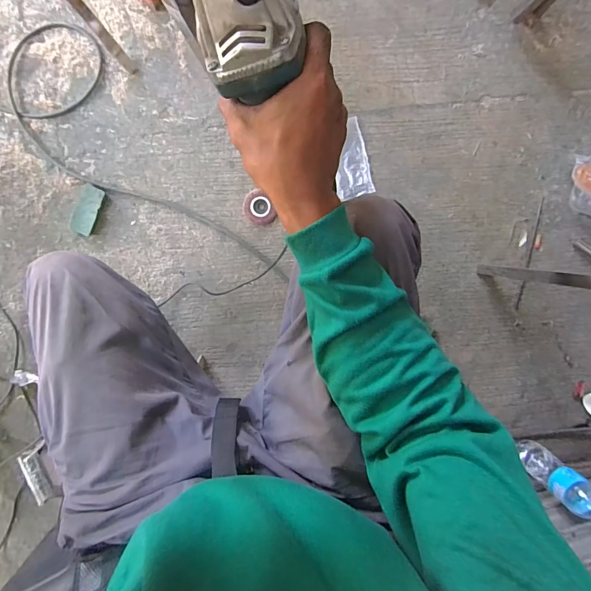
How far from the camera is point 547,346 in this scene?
1029mm

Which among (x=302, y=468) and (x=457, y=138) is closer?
(x=302, y=468)

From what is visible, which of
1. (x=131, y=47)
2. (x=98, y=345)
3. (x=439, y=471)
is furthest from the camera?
(x=131, y=47)

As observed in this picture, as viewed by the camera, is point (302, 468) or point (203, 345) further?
point (203, 345)

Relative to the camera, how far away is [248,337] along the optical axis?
38.52 inches

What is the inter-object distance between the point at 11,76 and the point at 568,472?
168.4cm

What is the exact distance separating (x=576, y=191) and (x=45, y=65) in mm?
1382

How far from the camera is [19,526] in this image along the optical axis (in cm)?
105.2

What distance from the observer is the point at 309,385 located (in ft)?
1.30

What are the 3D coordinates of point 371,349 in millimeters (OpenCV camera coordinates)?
(66, 47, 321)

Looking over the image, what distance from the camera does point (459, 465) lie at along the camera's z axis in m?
0.30

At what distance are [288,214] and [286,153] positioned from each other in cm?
4.8

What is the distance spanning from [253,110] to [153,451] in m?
0.41

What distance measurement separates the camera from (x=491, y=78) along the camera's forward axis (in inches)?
36.38

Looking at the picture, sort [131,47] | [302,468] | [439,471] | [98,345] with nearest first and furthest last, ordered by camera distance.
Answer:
[439,471], [302,468], [98,345], [131,47]

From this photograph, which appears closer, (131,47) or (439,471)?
(439,471)

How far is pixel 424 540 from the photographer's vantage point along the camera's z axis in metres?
0.28

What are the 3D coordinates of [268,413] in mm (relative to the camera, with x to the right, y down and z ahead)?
(-37, 161, 503)

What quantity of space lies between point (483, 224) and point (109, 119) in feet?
3.33

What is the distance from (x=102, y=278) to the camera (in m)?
0.51

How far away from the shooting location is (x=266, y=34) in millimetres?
241

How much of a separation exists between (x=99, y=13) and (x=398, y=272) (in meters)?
1.05

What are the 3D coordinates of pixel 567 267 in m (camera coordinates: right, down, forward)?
(0.749, -0.079, 1.017)
